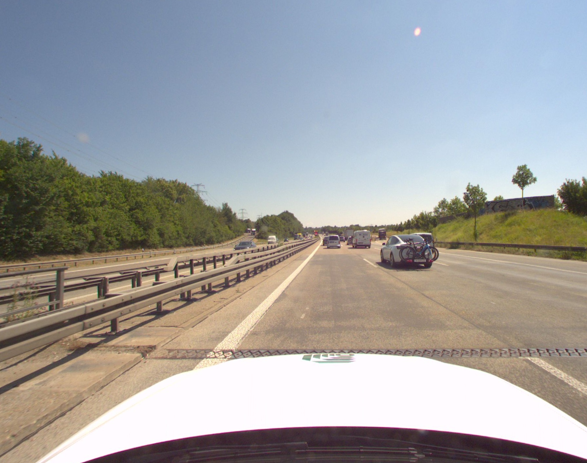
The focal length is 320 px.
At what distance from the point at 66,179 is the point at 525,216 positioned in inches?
2041

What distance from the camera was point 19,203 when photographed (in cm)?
3055

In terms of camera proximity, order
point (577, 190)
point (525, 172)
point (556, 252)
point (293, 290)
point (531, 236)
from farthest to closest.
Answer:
point (525, 172) > point (577, 190) > point (531, 236) > point (556, 252) > point (293, 290)

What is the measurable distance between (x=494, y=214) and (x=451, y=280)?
37.5 meters

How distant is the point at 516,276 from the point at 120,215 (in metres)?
48.3

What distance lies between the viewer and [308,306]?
22.6 ft

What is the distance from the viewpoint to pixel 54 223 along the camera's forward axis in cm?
3477

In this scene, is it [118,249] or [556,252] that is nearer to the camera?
[556,252]

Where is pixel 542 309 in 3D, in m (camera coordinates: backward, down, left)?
(-5.82, 1.51, -4.93)

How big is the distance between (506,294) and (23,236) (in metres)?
37.7

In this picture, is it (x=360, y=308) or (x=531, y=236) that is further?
(x=531, y=236)

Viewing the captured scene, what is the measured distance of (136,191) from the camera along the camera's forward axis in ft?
188

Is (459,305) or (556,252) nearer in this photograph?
(459,305)

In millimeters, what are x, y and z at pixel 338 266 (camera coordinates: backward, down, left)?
(-15968, 1766, -2380)

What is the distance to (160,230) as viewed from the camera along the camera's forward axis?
206ft

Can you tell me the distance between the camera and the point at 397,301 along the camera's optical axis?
7.11 m

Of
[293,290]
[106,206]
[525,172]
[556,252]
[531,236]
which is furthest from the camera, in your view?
[106,206]

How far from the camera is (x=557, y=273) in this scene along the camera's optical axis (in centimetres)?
1123

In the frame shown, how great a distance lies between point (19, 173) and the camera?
30325mm

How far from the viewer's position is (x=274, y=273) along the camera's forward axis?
14.2 metres

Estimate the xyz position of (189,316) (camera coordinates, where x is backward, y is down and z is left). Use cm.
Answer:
(-614, 156, 187)

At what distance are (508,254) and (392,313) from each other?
70.1 ft

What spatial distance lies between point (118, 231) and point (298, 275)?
42.5m
